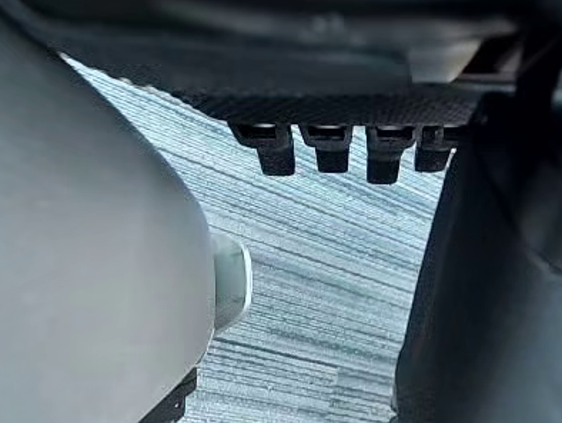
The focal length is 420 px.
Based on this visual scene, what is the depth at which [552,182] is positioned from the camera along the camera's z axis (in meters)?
0.038

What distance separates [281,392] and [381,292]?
0.574 ft

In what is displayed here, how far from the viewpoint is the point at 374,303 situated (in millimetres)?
538

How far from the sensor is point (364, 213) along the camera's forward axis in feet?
1.816

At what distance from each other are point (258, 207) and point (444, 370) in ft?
1.532

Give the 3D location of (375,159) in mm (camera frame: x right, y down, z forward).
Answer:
(32, -18, 141)

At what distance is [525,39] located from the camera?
0.044 meters

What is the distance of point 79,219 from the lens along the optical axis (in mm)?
68

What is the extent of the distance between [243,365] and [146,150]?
434 millimetres

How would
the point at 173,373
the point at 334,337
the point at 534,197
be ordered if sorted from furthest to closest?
the point at 334,337, the point at 173,373, the point at 534,197

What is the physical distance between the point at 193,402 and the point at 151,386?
416mm

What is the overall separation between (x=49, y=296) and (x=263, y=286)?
446 mm

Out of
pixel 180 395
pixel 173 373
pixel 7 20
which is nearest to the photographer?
pixel 7 20

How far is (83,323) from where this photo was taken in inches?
2.69

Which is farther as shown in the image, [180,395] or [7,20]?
[180,395]

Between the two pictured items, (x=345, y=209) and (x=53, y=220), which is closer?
(x=53, y=220)

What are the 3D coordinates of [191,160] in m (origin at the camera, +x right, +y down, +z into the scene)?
(-0.094, -0.055, 0.504)

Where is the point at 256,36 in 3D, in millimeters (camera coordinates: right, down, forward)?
(-2, -19, 49)

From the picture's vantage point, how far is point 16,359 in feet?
0.195

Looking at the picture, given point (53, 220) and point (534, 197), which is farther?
point (53, 220)

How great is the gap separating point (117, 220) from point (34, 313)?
0.74 inches

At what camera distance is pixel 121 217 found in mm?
76

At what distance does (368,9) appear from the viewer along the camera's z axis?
44mm
